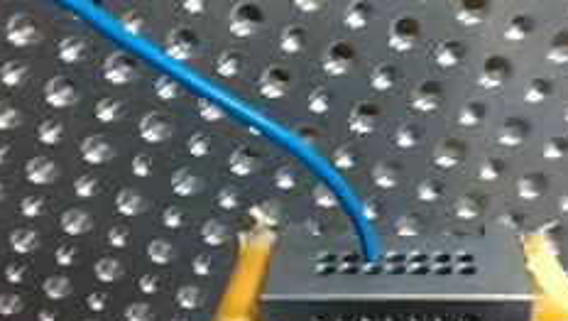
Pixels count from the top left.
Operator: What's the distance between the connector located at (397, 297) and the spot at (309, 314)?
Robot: 1.4 cm.
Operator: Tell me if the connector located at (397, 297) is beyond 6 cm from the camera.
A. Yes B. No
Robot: A.
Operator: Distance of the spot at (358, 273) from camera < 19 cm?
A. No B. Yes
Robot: B.
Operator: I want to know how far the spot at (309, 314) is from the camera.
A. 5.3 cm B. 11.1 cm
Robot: B.
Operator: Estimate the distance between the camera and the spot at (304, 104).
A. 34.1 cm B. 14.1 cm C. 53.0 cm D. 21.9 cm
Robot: D.
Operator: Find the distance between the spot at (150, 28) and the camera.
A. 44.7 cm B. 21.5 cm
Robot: B.
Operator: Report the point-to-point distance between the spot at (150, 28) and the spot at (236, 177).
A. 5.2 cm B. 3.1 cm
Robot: A.
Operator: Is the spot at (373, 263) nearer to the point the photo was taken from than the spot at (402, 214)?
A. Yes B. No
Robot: A.
